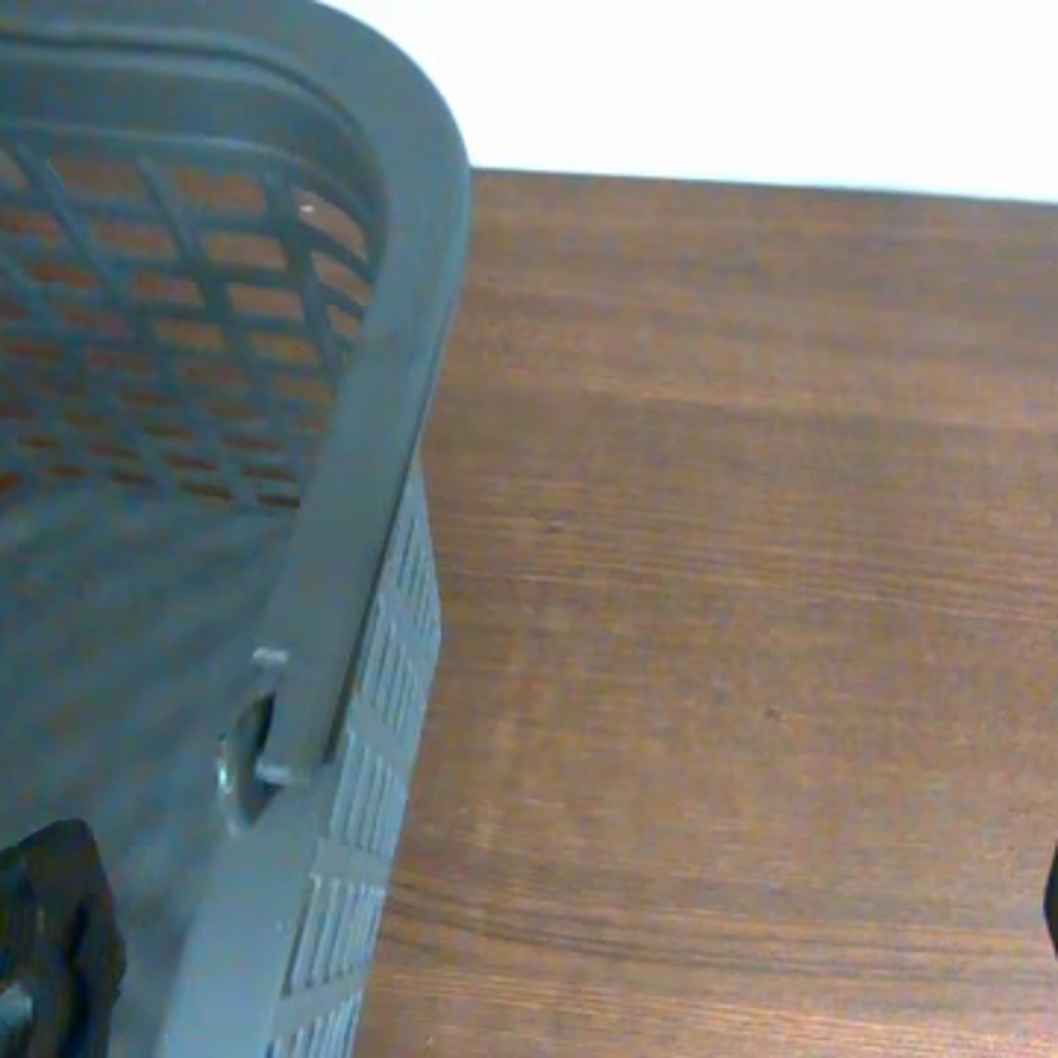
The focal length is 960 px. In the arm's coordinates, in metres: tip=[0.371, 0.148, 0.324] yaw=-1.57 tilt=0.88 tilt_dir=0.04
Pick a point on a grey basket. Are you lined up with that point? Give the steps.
Grey basket: pixel (57, 239)
Spot straight below the gripper: (613, 941)
Offset right in the image ≈ -0.168 m
Offset up in the image ≈ 0.192 m
Image right, in the arm's axes = (cos(yaw), sin(yaw)) = (cos(-1.57), sin(-1.57)) = (0.001, -1.000)
Image up, in the arm's axes = (-sin(yaw), cos(yaw)) = (1.000, 0.001)
Move = offset right × image right + offset up × image up = -0.168 × (0.001, -1.000) + 0.192 × (1.000, 0.001) = (0.192, 0.168) m
Goal = tip + move = (0.371, 0.148) + (0.192, 0.168) = (0.563, 0.316) m
Length of the move = √(0.192² + 0.168²) = 0.255 m
Lined up (within 0.02 m)? 0.255 ≥ 0.02, so no
